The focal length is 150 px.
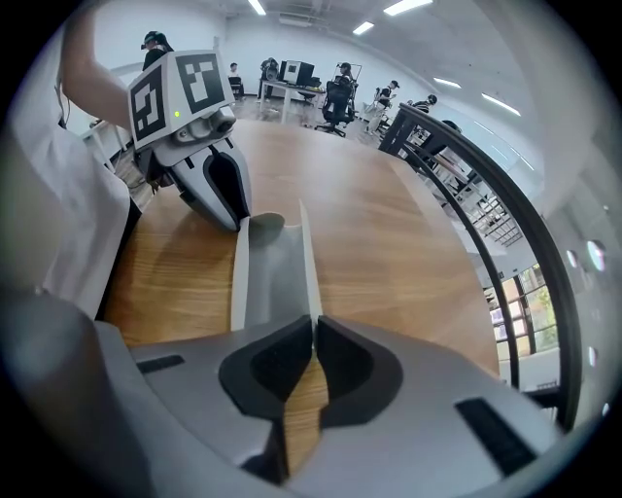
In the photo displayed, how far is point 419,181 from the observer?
493 mm

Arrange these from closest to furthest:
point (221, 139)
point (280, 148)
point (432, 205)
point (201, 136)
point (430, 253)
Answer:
point (201, 136) < point (221, 139) < point (430, 253) < point (280, 148) < point (432, 205)

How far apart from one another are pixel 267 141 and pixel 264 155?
0.276 feet

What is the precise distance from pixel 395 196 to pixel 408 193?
0.307 feet

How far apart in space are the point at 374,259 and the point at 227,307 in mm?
208

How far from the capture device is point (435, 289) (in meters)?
0.221

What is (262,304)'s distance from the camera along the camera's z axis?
0.146m

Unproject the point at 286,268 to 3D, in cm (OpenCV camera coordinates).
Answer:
(-3.2, 2.8, 16.5)

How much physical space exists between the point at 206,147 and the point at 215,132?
18 mm

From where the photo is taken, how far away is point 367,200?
299mm

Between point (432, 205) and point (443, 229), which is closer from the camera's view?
point (443, 229)

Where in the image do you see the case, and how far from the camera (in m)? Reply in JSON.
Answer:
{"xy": [272, 266], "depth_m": 0.163}

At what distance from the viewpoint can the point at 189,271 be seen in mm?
140

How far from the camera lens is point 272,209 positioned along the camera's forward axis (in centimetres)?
22.0

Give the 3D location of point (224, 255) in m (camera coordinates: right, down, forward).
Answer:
(-0.109, 0.013, 0.163)

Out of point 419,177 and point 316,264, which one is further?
point 419,177

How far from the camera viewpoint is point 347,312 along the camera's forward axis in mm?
165

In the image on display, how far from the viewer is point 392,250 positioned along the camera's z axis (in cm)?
24.0
